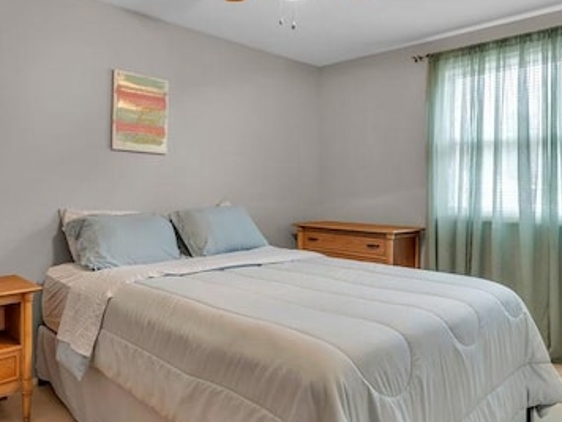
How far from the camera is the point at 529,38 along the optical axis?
3.41 metres

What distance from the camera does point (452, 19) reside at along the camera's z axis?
11.4 ft

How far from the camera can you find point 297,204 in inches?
177

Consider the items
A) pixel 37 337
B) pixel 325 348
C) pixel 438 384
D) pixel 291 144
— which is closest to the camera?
pixel 325 348

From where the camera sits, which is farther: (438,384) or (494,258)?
(494,258)

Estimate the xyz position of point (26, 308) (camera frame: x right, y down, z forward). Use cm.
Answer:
(-128, 49, 221)

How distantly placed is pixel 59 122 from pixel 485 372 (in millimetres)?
2621

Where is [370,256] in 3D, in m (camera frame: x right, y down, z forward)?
(0.69, 0.36, 3.73)

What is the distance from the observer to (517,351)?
218 cm

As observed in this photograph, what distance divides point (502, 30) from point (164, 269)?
9.88ft

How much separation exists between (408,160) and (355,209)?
671mm

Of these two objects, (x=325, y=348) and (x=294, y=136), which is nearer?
(x=325, y=348)

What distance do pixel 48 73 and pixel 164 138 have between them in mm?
902

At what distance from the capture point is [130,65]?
3094 millimetres

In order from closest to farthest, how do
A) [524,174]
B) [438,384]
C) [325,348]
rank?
[325,348]
[438,384]
[524,174]

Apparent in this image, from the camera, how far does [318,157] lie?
15.4 ft

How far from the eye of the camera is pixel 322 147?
185 inches

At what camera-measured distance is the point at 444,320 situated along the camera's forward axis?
5.86ft

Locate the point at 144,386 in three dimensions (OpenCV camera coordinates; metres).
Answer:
(-0.54, 0.68, 1.77)

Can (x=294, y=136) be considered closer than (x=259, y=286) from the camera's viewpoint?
No

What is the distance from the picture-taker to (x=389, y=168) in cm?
421

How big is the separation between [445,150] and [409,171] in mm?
358

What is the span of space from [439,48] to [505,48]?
1.70 feet
